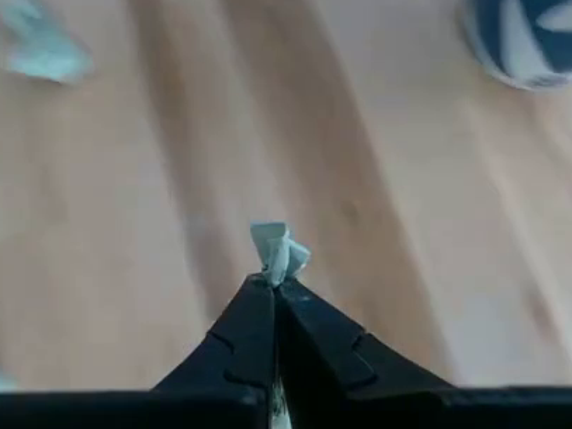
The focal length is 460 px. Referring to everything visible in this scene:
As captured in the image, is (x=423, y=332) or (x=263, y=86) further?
(x=263, y=86)

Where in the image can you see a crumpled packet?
(273, 253)

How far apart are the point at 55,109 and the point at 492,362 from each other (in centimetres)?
21.6

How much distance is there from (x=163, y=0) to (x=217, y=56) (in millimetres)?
42

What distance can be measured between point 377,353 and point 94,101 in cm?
18.4

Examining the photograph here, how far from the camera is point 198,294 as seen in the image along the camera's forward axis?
18.6 centimetres

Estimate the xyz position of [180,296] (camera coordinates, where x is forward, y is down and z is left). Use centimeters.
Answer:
(18.6, 3.4, 4.4)

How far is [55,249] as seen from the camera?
188mm

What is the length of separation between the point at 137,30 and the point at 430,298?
0.590 feet

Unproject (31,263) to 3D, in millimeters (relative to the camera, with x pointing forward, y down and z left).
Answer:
(186, 21, 110)

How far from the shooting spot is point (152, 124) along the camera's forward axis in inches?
7.98

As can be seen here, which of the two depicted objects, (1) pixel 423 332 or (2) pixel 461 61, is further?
(2) pixel 461 61

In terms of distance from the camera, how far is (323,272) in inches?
7.51

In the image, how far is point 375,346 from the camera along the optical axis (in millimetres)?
73

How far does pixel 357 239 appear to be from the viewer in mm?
195

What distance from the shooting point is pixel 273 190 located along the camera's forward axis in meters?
0.20

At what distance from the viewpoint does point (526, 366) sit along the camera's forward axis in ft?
0.61
